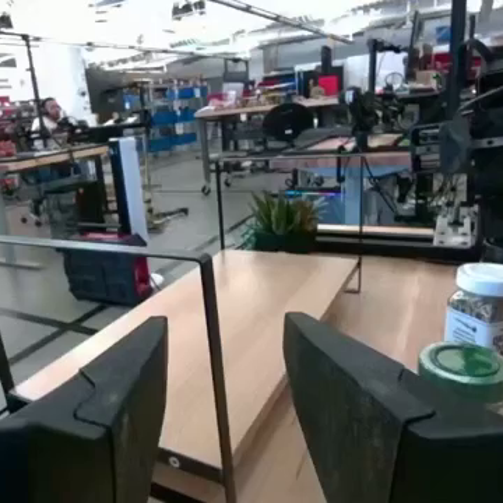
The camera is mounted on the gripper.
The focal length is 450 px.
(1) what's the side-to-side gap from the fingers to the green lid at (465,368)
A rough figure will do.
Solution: right by 17 centimeters
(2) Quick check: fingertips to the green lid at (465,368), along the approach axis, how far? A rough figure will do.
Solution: 16 centimeters
